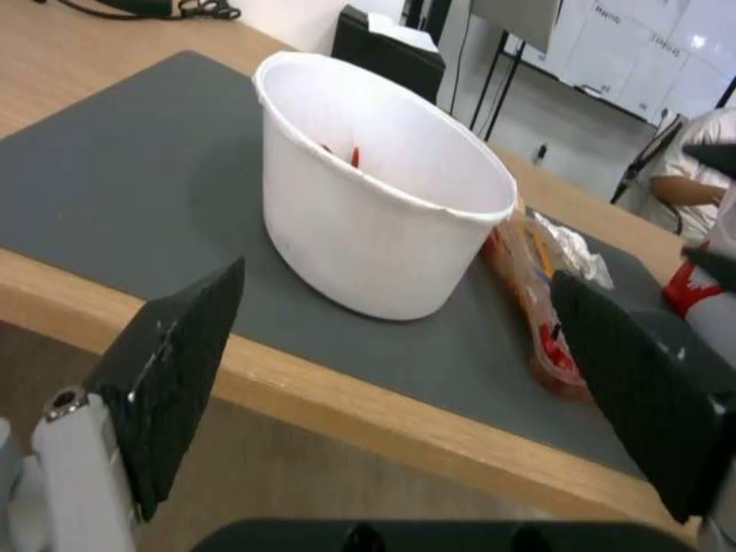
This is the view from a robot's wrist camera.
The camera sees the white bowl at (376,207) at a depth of 24.3 centimetres.
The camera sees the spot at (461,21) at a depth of 260.2 centimetres.
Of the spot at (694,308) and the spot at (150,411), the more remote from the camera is the spot at (694,308).
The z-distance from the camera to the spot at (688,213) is 171.8 centimetres.
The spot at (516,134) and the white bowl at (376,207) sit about 310.3 centimetres from each other.
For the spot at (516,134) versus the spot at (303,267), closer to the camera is the spot at (303,267).
